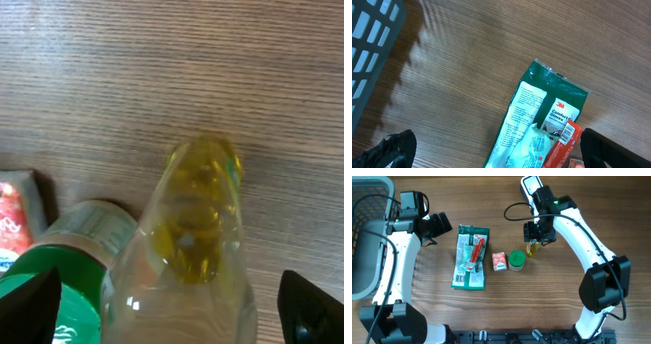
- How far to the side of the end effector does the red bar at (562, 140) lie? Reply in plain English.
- Probably 3.8 inches right.
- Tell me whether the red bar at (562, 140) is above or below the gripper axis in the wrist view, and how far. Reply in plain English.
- Roughly 4.5 inches down.
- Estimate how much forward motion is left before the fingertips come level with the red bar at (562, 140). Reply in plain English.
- I'd say 4.2 inches.
